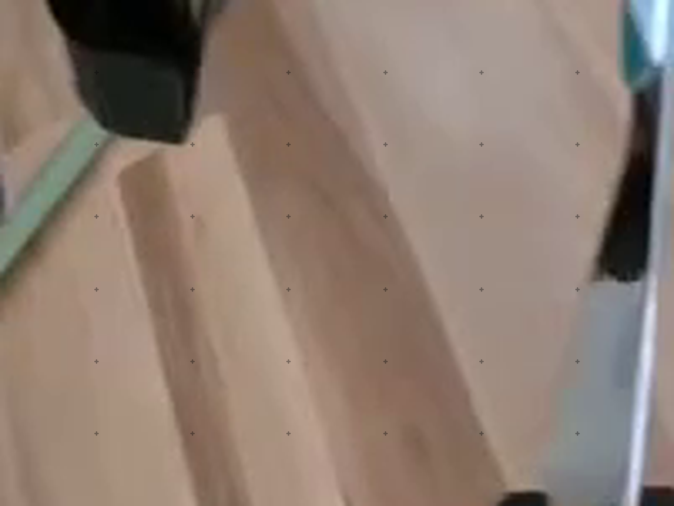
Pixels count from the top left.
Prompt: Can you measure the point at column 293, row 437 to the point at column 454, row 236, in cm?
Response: 7.5

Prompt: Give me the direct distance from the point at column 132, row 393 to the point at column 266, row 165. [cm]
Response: 8.5

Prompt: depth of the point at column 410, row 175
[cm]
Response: 33.7

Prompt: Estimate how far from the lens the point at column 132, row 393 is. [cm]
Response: 35.2

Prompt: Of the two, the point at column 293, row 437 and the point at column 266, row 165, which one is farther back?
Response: point at column 266, row 165

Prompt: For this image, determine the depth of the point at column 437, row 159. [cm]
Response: 33.4

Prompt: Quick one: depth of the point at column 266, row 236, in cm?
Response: 35.3

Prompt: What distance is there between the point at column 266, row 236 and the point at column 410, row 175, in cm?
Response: 5.1

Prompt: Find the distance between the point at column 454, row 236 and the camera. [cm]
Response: 31.9

